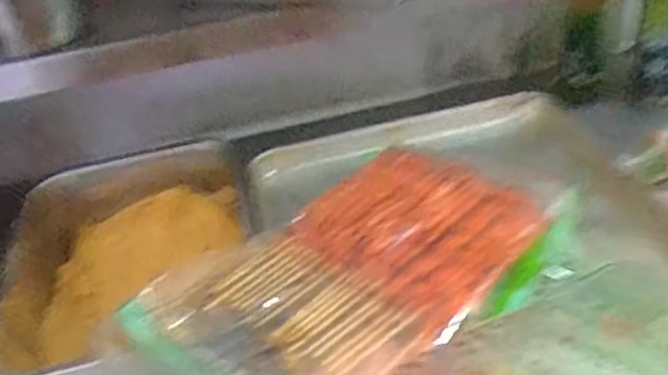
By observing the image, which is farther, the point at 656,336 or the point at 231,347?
the point at 231,347

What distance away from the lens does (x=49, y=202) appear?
85.1 cm

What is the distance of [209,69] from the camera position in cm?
113.4

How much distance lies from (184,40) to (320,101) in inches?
12.34

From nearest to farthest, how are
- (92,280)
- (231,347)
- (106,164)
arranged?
1. (231,347)
2. (92,280)
3. (106,164)

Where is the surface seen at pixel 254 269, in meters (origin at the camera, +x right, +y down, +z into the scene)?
(-0.077, 0.080, 0.667)

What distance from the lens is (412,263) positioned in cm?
63.5

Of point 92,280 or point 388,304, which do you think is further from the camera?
point 92,280

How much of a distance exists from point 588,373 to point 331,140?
1.740ft

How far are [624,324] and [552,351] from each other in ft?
0.198

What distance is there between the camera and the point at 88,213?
904mm

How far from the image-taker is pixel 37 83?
0.933 metres

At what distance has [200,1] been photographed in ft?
3.425

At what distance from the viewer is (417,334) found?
599 mm

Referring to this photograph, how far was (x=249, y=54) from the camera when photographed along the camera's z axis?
1.159 m

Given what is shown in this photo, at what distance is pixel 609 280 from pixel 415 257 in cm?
18.5

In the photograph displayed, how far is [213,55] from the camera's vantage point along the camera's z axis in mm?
1120

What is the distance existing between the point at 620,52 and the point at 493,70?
0.237 meters

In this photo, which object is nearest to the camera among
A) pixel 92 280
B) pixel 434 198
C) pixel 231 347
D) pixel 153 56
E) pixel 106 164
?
pixel 231 347

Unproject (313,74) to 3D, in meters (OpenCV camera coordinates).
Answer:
(-0.037, -0.204, 1.256)

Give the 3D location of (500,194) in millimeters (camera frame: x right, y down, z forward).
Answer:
(165, 7, 676)

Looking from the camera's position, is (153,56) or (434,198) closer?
(434,198)

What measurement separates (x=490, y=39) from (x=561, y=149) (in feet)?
1.659
